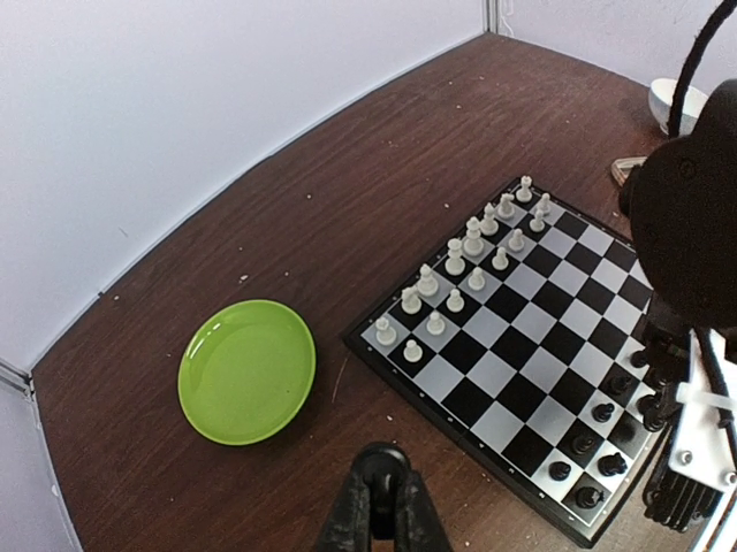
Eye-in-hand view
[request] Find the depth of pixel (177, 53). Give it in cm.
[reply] Maybe 39.9 cm.
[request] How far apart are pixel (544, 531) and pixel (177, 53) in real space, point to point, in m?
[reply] I get 0.654 m.
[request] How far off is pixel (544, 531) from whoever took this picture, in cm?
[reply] Approximately 24.4 cm.
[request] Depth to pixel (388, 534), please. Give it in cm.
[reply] About 8.4 cm from the camera.
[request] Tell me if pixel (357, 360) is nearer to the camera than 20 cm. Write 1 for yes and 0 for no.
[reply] 0
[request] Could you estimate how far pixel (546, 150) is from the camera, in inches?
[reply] Estimated at 18.7 in.
